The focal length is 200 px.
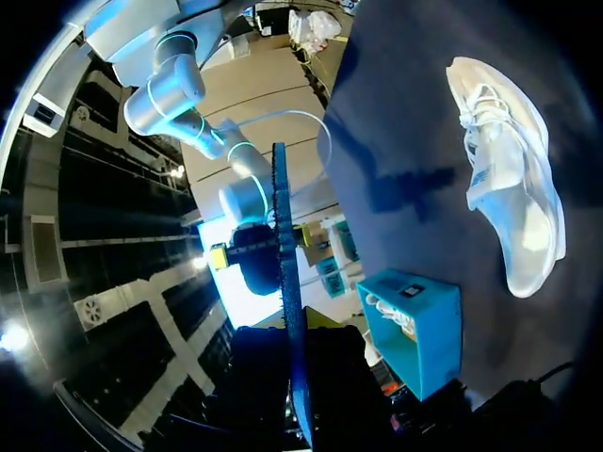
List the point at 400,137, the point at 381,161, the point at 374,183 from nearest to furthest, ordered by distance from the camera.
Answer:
the point at 400,137 → the point at 381,161 → the point at 374,183

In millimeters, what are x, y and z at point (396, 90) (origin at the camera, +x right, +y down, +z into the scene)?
(198, -288, 299)

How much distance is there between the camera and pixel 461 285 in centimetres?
31.3

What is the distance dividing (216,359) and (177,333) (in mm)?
1763

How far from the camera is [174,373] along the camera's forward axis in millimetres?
3174

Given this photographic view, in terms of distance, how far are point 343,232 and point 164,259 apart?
16.423 feet

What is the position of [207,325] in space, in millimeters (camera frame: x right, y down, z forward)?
(-2903, 2990, 5308)

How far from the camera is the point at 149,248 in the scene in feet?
13.530

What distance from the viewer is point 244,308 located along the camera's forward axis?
1660mm

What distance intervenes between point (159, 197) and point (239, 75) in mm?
4755

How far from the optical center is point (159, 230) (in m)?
4.685

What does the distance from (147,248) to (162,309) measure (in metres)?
1.620

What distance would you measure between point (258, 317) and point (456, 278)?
167.5 centimetres

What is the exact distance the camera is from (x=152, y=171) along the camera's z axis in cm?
478.7

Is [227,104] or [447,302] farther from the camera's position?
[227,104]

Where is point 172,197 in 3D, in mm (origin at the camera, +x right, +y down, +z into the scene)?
(-4209, -1111, 5595)

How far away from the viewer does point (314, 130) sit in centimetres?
212.2

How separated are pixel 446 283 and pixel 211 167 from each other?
7.441 ft

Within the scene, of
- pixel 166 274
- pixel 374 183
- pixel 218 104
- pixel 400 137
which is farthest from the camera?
pixel 166 274

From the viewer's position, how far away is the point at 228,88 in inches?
76.39

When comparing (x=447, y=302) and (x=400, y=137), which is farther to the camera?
(x=400, y=137)

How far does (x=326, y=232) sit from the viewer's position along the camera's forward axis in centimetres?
189.5
